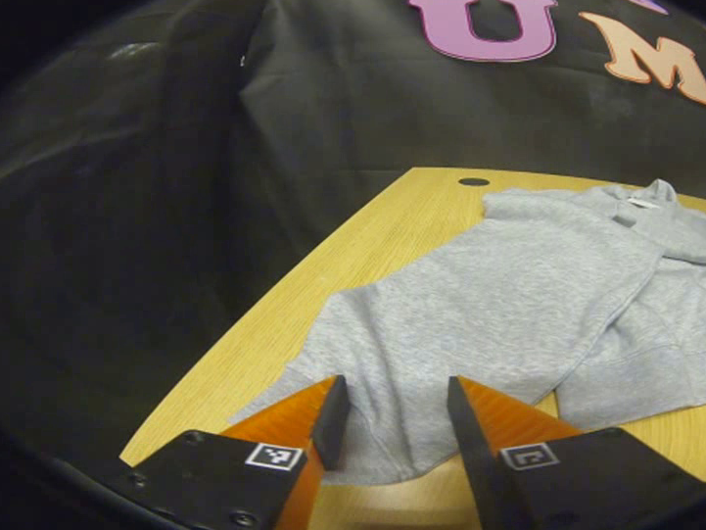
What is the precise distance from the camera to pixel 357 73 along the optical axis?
581 millimetres

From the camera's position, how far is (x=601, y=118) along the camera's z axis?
445 millimetres

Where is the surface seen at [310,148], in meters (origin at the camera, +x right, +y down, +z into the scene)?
(-0.108, -0.310, 0.690)

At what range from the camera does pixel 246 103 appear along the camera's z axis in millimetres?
625

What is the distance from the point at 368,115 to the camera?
0.630m

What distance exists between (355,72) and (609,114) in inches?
22.79

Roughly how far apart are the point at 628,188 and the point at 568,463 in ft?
2.365

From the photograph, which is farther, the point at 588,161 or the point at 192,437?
the point at 588,161

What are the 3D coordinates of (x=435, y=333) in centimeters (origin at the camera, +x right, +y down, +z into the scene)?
(5.2, 5.0, 19.1)

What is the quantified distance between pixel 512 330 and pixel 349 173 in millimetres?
625

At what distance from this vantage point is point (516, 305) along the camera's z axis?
198 mm

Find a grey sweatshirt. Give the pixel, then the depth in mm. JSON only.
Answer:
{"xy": [519, 302], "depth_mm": 199}

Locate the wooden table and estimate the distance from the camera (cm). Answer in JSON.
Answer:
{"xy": [383, 234], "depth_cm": 36.1}

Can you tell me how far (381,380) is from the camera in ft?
0.514

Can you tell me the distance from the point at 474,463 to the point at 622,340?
149 millimetres

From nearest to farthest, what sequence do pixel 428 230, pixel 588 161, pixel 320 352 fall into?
pixel 320 352 → pixel 428 230 → pixel 588 161

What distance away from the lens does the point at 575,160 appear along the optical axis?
20.53 inches

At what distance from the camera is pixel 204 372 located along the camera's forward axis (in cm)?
19.6

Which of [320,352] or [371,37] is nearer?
[320,352]
